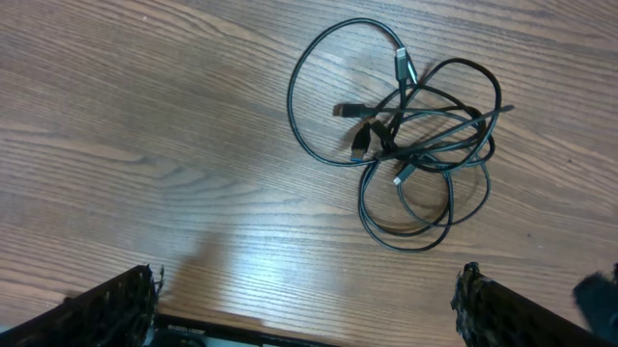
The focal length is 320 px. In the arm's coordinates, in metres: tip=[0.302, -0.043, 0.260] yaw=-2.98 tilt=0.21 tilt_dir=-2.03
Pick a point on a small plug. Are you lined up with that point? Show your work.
Small plug: at (361, 143)
Where the gripper would land: (280, 136)
Gap right in the picture ≈ 0.085 m
Gap up in the picture ≈ -0.003 m
Picture right, in the arm's axes = (cos(yaw), sin(yaw)) = (cos(-2.98), sin(-2.98)) = (-0.987, -0.161)
Picture up, in the arm's axes = (-sin(yaw), cos(yaw)) = (0.161, -0.987)
Move = gap right × picture right + gap up × picture up = 0.085 × (-0.987, -0.161) + (-0.003) × (0.161, -0.987) = (-0.084, -0.011) m
New position = tip + move = (0.302, -0.043) + (-0.084, -0.011) = (0.218, -0.054) m
Length of the move = √((-0.084)² + (-0.011)²) = 0.085 m
Lined up (within 0.02 m)? 0.085 ≥ 0.02, so no
